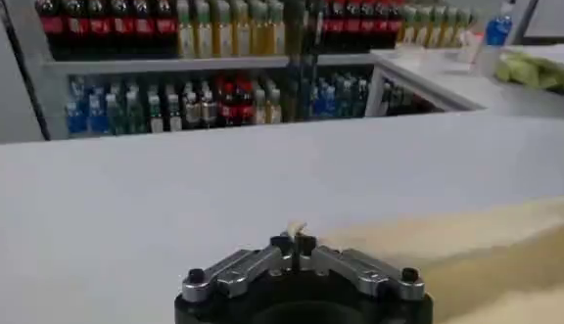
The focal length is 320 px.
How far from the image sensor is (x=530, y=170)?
21.59 inches

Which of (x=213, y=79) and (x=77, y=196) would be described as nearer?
(x=77, y=196)

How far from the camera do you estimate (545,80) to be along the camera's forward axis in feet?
3.197

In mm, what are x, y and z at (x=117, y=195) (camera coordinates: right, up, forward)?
(-215, -43, 413)

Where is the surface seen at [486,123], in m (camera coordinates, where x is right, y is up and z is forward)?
(0.443, 0.083, 0.709)

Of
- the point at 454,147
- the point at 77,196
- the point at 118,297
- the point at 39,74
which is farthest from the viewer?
the point at 39,74

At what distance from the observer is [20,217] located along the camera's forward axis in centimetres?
36.4

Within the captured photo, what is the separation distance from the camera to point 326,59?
1365mm

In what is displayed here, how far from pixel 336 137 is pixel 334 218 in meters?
0.226

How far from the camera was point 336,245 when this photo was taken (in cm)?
36.4

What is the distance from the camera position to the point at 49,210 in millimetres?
377

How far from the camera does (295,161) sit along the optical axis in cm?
51.7

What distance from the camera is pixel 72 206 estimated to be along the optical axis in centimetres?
38.9

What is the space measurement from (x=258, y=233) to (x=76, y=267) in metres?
0.189

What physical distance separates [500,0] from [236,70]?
1.288m

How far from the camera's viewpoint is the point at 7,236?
0.340 meters

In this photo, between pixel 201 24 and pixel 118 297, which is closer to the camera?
pixel 118 297

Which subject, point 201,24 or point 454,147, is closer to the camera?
point 454,147

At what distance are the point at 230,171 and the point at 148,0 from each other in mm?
942

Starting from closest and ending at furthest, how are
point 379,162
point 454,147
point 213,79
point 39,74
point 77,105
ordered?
1. point 379,162
2. point 454,147
3. point 39,74
4. point 77,105
5. point 213,79

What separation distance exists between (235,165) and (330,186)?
14.6cm

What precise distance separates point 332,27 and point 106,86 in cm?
97.4

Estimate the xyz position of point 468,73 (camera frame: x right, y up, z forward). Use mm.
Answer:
(614, 291, 1075)
